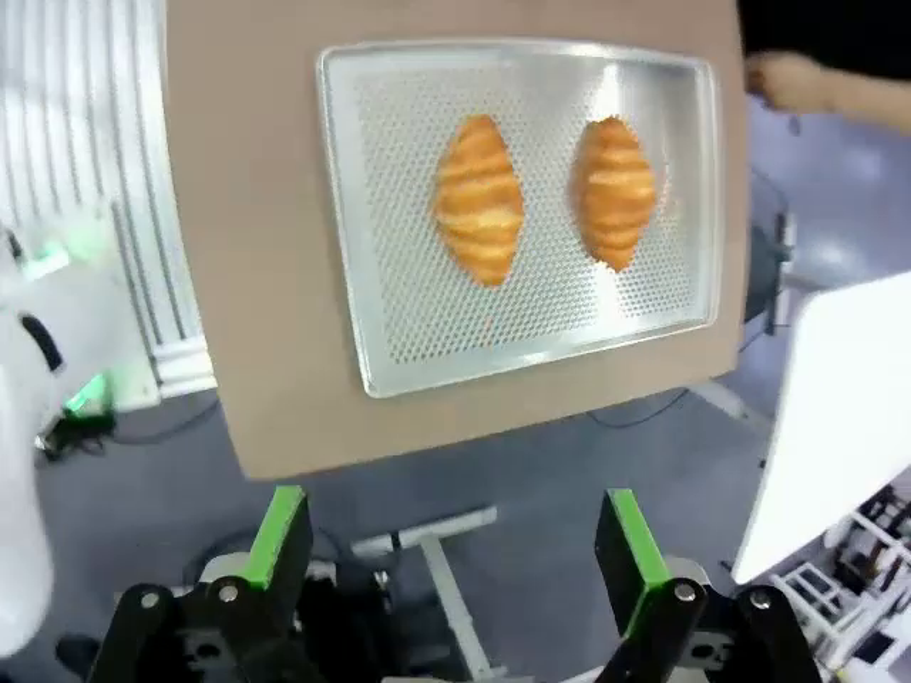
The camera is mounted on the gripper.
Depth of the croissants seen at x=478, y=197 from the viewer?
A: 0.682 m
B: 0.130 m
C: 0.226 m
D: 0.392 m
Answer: D: 0.392 m
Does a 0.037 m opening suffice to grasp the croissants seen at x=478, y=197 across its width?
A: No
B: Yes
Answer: A: No
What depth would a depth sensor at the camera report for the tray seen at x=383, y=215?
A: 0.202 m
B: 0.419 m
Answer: B: 0.419 m
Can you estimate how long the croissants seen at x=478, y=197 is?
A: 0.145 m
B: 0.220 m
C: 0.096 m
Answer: A: 0.145 m
